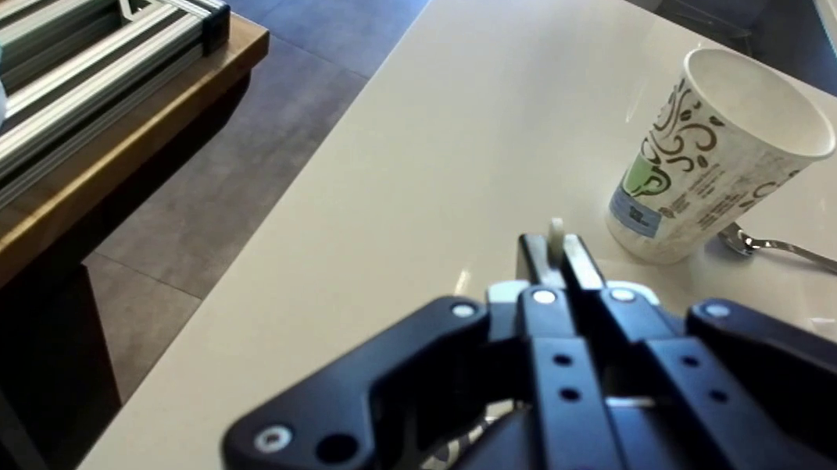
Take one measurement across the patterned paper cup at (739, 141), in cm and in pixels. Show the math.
True size ≈ 12.3 cm
Edge pixels: (677, 261), (775, 73)
Size in the image = √((775 − 677)² + (261 − 73)²) = 212 px
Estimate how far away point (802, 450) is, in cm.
7.5
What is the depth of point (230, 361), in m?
0.24
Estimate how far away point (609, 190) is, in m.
0.40
